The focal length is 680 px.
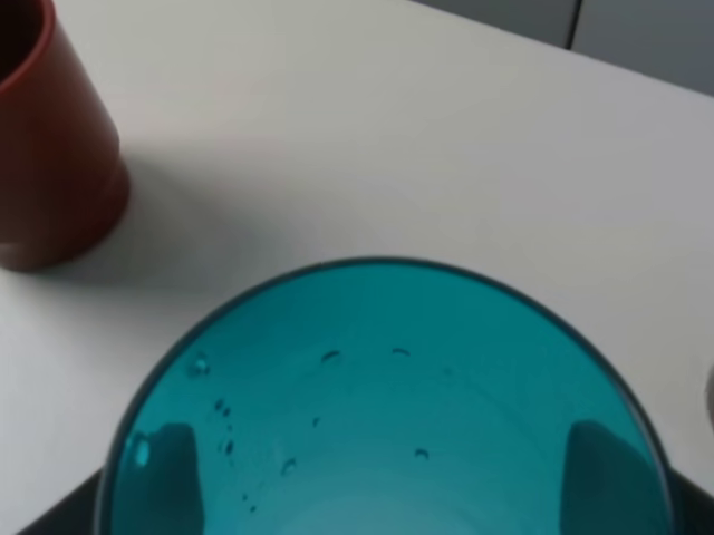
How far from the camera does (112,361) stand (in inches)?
9.26

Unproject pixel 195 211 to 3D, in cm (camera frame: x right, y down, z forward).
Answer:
(-6.3, -2.3, 26.3)

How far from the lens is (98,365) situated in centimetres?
23.5

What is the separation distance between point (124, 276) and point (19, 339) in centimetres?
4.0

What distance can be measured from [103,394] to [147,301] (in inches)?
1.41

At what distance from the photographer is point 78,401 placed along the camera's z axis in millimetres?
227

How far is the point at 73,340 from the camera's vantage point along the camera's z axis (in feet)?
0.784

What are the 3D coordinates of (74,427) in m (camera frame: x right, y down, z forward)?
(-0.093, 0.051, 0.223)

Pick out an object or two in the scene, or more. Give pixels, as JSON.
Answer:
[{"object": "teal cup", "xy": [385, 390]}, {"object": "red-brown cup", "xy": [45, 145]}]

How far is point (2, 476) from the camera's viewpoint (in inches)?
8.42

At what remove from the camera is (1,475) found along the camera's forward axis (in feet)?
0.702

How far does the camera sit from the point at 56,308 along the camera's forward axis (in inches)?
9.64

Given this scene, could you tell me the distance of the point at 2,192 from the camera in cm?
20.6
